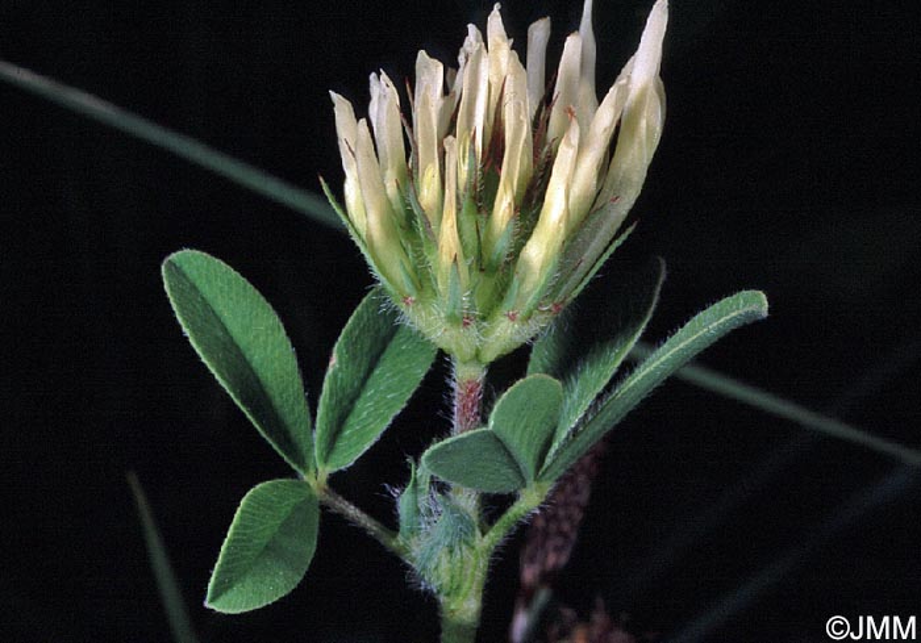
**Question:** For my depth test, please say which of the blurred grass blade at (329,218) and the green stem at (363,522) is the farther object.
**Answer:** the blurred grass blade

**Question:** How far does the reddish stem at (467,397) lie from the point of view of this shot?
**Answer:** about 0.156 m

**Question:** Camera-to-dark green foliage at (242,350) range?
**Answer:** about 0.164 m

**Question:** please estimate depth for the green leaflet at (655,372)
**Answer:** about 0.152 m

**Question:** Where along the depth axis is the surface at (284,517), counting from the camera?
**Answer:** about 0.154 m

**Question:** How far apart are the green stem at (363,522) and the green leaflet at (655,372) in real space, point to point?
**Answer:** about 0.024 m

